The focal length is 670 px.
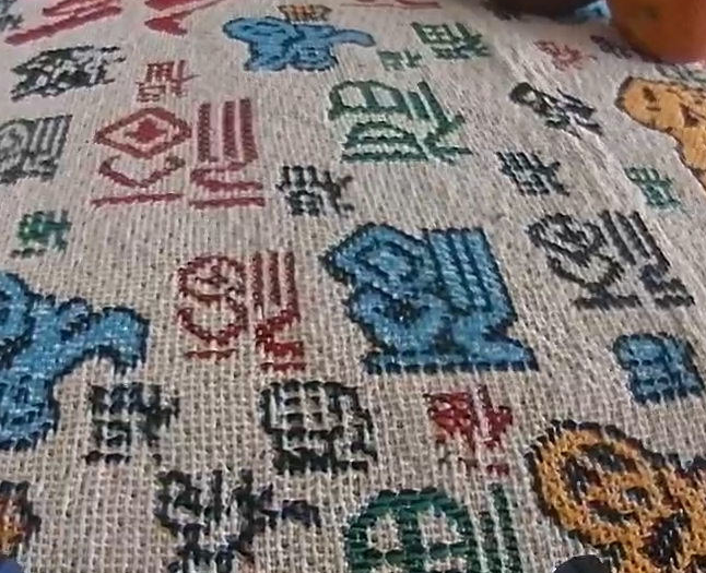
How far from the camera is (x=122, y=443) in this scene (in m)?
0.128

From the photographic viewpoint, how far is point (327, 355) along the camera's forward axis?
5.85 inches

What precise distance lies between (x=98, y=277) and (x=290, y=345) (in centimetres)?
5.4

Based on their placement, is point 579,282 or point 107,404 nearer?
point 107,404

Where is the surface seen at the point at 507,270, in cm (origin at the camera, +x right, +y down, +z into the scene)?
(4.0, -0.5, 17.4)

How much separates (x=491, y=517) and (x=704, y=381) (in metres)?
0.070

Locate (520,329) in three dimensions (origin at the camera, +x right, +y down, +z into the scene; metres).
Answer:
(0.041, 0.010, 0.159)

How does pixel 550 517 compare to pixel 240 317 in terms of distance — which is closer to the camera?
pixel 550 517

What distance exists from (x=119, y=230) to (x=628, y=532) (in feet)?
0.476

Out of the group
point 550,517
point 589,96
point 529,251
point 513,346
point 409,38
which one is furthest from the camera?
point 409,38

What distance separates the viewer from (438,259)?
0.174 metres

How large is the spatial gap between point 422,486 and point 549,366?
0.147 ft

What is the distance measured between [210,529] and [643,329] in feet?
0.382

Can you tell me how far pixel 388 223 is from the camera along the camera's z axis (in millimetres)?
183

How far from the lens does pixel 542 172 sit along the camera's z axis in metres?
0.208

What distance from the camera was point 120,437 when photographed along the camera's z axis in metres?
0.129

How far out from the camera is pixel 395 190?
194 mm

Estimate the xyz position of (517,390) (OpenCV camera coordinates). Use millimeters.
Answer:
(37, 22, 145)

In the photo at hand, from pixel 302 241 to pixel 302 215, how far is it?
0.011 metres

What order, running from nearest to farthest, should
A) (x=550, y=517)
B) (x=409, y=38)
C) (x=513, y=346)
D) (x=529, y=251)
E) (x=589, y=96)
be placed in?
(x=550, y=517)
(x=513, y=346)
(x=529, y=251)
(x=589, y=96)
(x=409, y=38)

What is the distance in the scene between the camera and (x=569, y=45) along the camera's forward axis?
0.290 meters

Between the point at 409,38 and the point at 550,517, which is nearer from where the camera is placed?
the point at 550,517

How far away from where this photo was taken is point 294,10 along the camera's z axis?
0.294 meters
